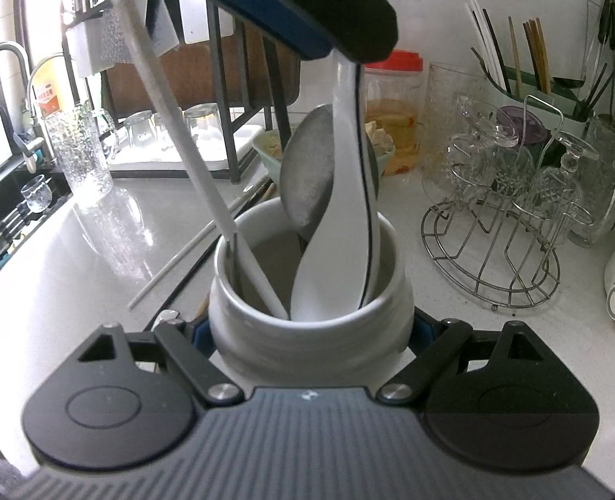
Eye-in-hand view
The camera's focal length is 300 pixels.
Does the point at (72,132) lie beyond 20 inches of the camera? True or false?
False.
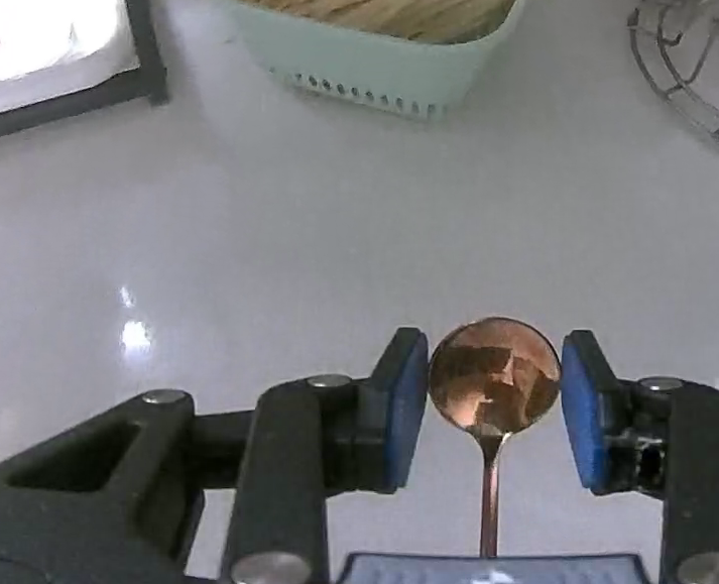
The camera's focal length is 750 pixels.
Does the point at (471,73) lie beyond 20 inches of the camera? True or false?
False.
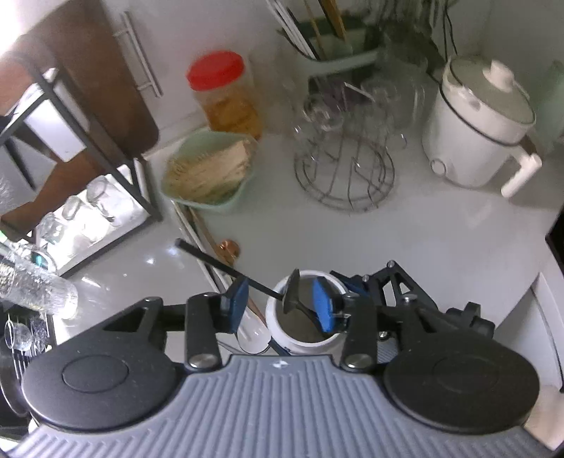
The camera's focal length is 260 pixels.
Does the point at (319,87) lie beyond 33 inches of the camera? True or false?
False.
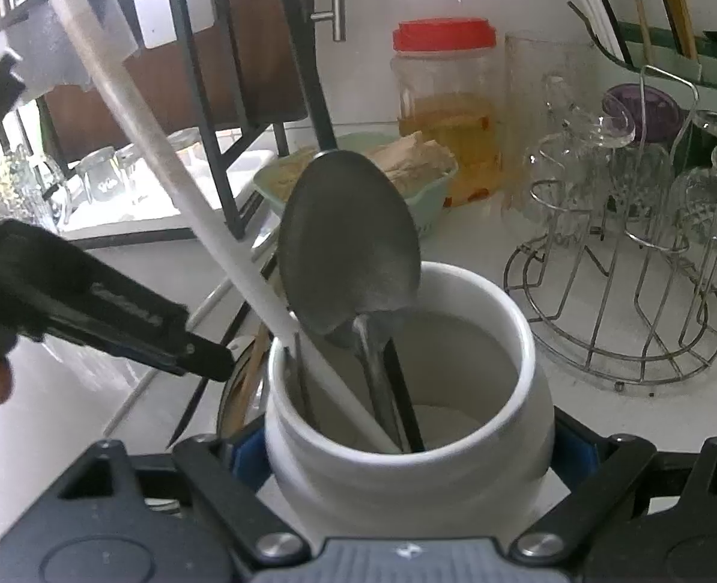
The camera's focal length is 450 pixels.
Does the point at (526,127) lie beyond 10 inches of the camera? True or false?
True.
